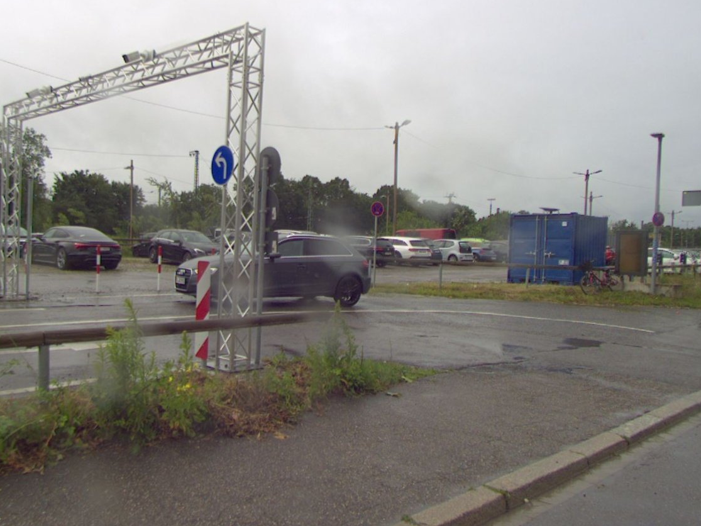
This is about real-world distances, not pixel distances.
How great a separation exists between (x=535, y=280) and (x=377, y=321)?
11491 millimetres

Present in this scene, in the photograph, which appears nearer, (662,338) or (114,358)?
(114,358)

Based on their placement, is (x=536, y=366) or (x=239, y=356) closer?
(x=239, y=356)

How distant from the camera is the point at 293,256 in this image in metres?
12.5

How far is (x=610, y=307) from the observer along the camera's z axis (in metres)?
16.7

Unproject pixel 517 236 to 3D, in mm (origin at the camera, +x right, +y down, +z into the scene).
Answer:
(5520, -859, 22238)

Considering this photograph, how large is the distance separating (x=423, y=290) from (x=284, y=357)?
1116cm

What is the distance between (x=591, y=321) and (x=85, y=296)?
1032 centimetres

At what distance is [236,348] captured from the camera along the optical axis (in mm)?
7554

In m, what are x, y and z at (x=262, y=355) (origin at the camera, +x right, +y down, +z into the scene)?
(-1.07, 1.08, 7.47)

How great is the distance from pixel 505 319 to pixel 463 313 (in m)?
0.94

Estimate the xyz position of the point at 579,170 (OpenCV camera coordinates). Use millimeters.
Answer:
(21152, -8349, 63002)

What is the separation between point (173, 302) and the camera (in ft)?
39.0

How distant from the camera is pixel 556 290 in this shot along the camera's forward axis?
18.9 metres

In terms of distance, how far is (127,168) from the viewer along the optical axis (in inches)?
1881

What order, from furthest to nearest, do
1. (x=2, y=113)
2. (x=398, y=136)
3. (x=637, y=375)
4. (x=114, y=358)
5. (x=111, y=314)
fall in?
(x=398, y=136) → (x=2, y=113) → (x=111, y=314) → (x=637, y=375) → (x=114, y=358)

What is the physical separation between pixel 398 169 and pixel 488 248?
7.13 meters

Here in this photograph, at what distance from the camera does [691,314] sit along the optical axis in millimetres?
16478

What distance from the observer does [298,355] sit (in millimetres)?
7098

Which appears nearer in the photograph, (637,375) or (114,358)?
(114,358)

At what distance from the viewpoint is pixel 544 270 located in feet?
70.9

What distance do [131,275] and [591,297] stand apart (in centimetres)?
1321

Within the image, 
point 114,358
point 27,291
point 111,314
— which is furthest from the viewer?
point 27,291
